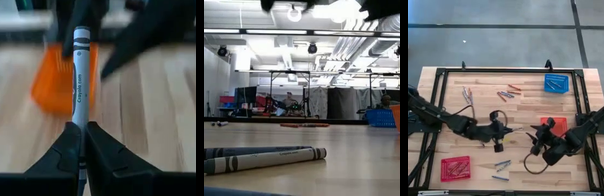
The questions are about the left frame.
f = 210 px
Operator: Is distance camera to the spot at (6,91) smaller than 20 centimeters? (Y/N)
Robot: N
